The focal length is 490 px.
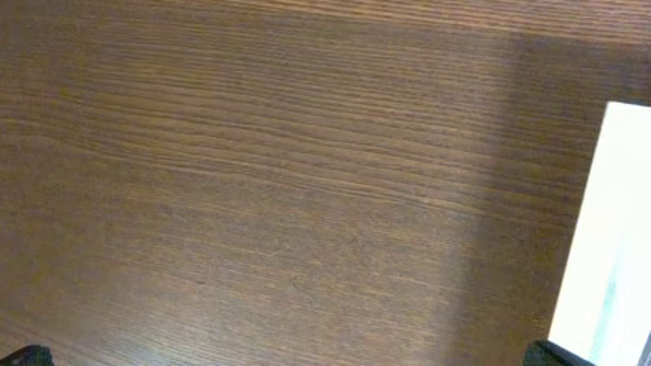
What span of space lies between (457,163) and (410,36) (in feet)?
0.25

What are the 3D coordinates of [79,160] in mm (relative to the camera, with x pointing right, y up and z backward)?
(-169, 15, -325)

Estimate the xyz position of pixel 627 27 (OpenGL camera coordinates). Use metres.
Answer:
(0.159, 0.082, -0.269)

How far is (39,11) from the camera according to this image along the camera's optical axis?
1.059 ft

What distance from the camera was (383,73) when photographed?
0.953 ft

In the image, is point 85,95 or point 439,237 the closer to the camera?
point 439,237

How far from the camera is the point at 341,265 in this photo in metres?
0.30

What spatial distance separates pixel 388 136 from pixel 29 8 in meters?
0.26

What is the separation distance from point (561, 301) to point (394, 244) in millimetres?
93

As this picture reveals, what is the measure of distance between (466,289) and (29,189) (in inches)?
11.85

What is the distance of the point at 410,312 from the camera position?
0.969 feet

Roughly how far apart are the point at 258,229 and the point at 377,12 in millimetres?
148

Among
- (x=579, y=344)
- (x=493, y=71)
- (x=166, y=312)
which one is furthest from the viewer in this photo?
(x=166, y=312)

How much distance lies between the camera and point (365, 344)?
0.986 feet

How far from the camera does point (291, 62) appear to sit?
29.8 centimetres

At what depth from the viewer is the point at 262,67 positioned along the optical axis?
0.988 ft

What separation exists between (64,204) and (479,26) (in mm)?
291

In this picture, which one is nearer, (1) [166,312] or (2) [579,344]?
(2) [579,344]

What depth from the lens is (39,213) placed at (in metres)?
0.33

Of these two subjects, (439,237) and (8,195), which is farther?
(8,195)

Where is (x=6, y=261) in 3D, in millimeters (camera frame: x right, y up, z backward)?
(-233, -57, -339)

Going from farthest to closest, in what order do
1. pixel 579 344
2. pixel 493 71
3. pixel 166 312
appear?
pixel 166 312 > pixel 493 71 > pixel 579 344

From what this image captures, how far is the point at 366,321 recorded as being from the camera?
300mm
